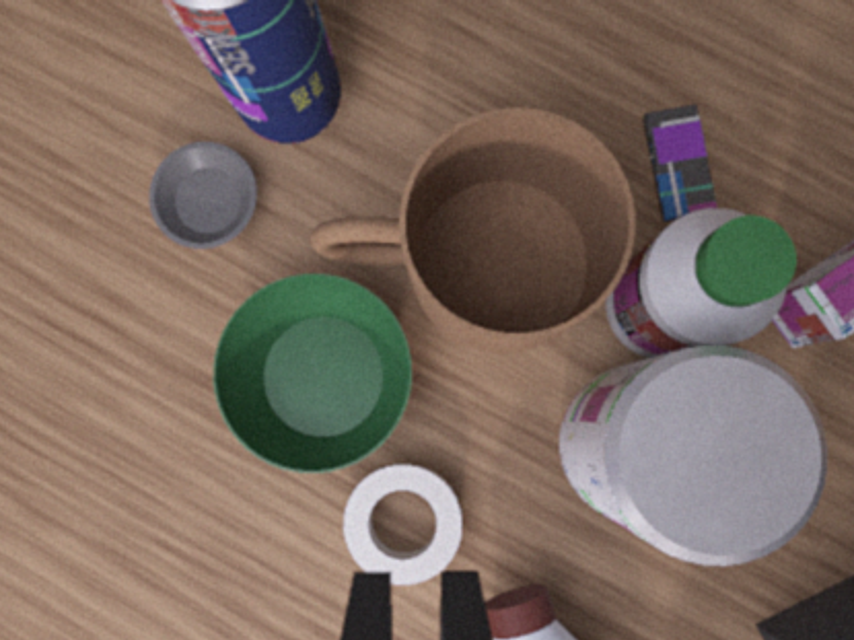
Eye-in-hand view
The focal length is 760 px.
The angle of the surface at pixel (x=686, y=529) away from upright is 90 degrees.
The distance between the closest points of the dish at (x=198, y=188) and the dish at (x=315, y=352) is 4.1 cm.
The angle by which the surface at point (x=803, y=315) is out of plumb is 0 degrees.
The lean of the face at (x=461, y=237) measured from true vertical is 90 degrees.
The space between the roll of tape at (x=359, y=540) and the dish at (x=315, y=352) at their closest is 1.3 cm.
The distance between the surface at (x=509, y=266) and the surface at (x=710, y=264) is 12.3 cm.
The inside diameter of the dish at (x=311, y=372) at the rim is 8.6 cm.
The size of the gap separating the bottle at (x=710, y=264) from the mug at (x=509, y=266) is 0.9 cm.
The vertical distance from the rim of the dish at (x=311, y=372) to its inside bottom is 3.2 cm.
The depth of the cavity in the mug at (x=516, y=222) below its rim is 8.1 cm.
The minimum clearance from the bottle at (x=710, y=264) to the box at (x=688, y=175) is 1.3 cm.
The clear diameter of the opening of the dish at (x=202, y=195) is 4.7 cm.
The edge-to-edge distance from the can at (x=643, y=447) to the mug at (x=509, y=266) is 2.6 cm.
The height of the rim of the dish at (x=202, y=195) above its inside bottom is 0.9 cm.
